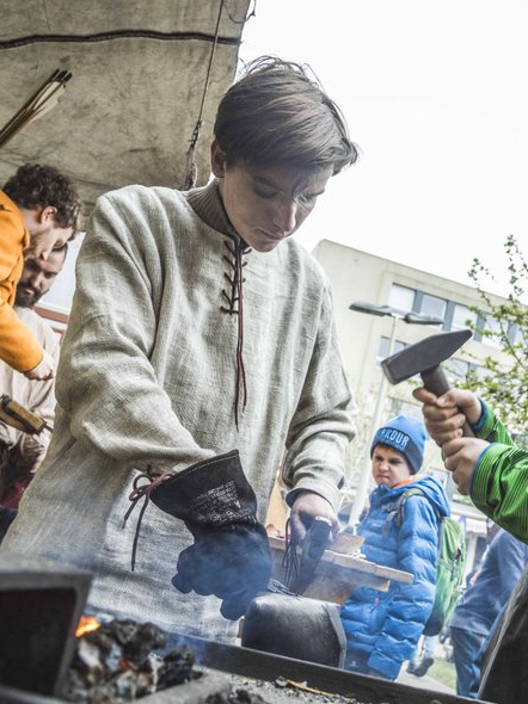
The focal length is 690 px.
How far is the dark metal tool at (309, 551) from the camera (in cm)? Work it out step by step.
Edges: (311, 518), (300, 595)
Physical size parallel to the image plane ≈ 23.4 cm
Size in the image = √((311 - 300)² + (595 - 518)²) = 78 px
Distance = focal length · physical size / size in the image = 690 · 23.4 / 78 = 207.0 cm
